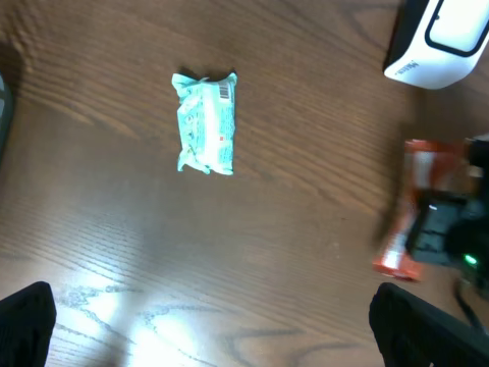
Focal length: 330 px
Mirror this picture across its vertical midline: is the white barcode scanner seen at (445, 29) now right or left of centre?
left
If the robot must leave behind whichever item appears nearer the bottom of the photo, which of the white barcode scanner seen at (445, 29) or the teal snack packet seen at (207, 98) does it take?
the white barcode scanner
After mirroring the image left-to-right, would the white barcode scanner seen at (445, 29) sit to the left or right of the teal snack packet seen at (207, 98)?
left
Suppose the wrist-camera picture is spun 180 degrees. Of the white barcode scanner seen at (445, 29) or the teal snack packet seen at (207, 98), which ends up closer to the image's top?
the teal snack packet
